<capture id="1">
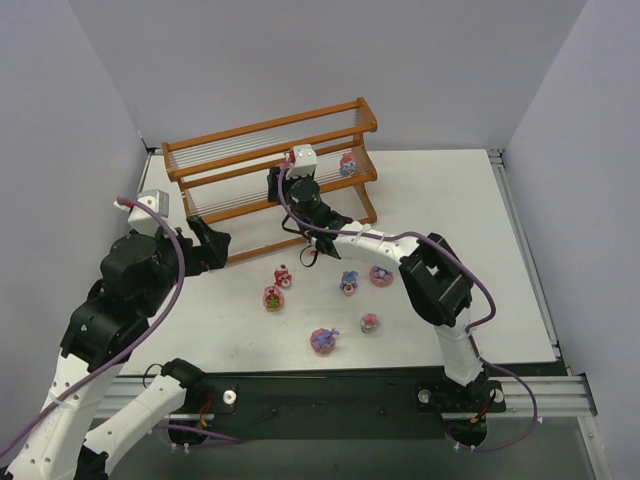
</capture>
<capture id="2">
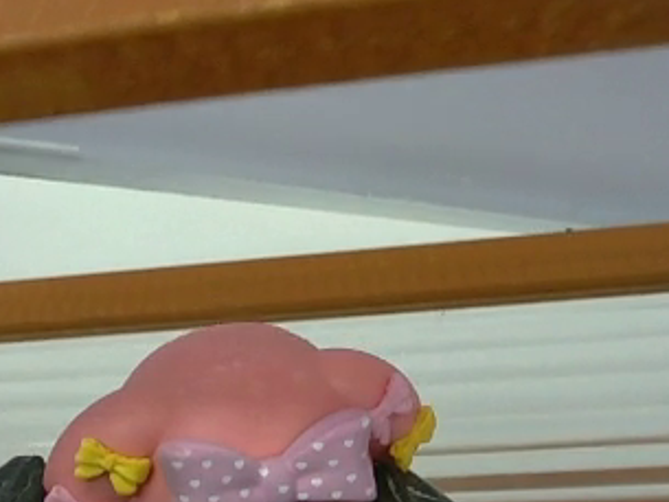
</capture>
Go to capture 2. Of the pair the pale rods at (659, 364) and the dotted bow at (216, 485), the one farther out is the pale rods.
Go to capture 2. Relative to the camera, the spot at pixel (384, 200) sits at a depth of 520 mm.
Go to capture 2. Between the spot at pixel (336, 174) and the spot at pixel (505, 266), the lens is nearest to the spot at pixel (505, 266).
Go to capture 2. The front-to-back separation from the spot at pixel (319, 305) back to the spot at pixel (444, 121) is 249 mm.
